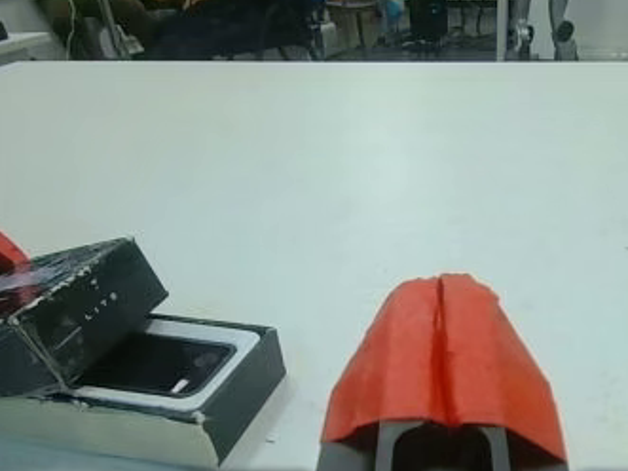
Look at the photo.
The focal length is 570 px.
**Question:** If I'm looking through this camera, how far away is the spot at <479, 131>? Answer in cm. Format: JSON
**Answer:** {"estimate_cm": 42.4}

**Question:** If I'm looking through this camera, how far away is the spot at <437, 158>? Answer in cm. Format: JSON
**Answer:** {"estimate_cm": 39.0}

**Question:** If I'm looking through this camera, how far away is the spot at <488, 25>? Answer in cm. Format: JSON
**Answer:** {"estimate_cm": 330.9}

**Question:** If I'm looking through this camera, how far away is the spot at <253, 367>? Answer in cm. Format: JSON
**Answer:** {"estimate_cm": 18.8}

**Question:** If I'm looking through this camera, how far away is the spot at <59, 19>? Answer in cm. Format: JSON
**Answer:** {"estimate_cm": 322.8}

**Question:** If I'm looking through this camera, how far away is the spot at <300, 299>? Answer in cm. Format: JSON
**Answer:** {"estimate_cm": 25.5}

